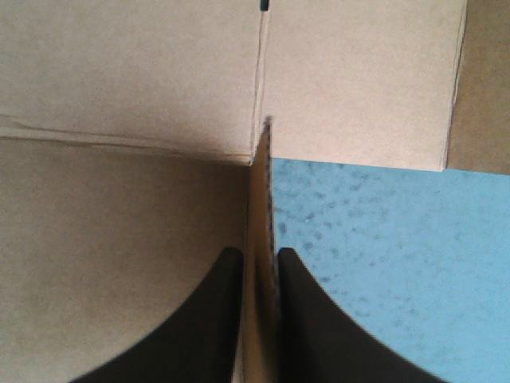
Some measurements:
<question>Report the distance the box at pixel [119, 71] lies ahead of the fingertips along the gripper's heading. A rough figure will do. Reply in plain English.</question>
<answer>For the fingertips to be even with the box at pixel [119, 71], the arm must advance 6 cm.</answer>
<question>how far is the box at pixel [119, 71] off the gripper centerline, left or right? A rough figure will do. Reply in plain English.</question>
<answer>Seen from the wrist camera, the box at pixel [119, 71] is offset from the fingertips by 5 cm to the left.</answer>
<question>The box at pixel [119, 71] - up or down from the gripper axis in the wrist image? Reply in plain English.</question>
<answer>Pointing the TCP at the box at pixel [119, 71] means moving it in the image up.</answer>
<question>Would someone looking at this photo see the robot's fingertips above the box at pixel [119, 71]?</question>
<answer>No.</answer>
